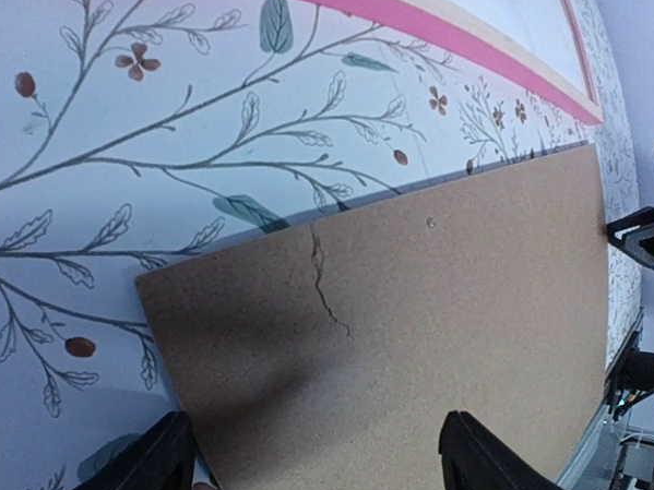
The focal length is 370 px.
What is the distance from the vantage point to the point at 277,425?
0.357ft

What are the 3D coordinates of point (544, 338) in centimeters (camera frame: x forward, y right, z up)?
(21.9, 14.8, -6.3)

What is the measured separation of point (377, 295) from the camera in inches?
5.14

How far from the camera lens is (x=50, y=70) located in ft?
0.240

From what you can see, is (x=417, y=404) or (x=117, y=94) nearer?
(x=117, y=94)

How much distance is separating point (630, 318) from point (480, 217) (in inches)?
21.29

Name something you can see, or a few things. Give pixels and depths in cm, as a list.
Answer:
- board (429,317): 14.7 cm

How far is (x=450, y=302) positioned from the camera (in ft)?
0.507

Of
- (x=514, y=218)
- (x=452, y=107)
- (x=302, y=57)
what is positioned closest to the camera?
(x=302, y=57)

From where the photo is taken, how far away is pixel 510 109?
20.2 centimetres

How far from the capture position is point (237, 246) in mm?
104

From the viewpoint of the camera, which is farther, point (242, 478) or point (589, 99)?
point (589, 99)

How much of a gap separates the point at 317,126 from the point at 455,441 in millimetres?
105

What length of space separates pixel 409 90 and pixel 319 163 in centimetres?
6.1

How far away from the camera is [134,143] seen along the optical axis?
88 millimetres

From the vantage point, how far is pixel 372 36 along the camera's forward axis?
13.7cm

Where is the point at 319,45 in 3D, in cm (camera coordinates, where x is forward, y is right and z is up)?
(12.2, -0.2, 7.3)

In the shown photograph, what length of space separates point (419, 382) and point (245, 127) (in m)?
0.119
